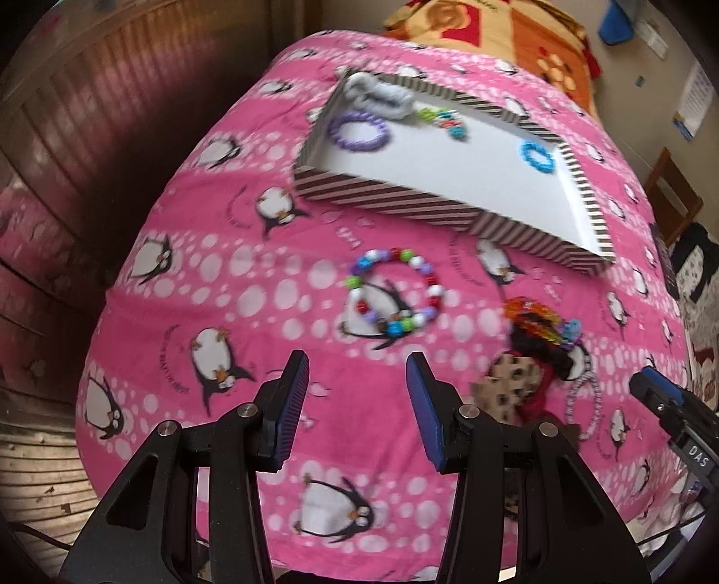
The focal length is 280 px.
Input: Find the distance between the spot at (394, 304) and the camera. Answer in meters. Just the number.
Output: 0.195
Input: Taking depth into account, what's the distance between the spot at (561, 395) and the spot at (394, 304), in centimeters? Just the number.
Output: 16.9
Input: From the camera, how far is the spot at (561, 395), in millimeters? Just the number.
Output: 176
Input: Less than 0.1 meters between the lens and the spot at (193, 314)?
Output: no
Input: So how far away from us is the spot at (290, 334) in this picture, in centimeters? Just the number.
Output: 18.0
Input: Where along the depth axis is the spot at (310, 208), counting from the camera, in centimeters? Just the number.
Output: 22.1
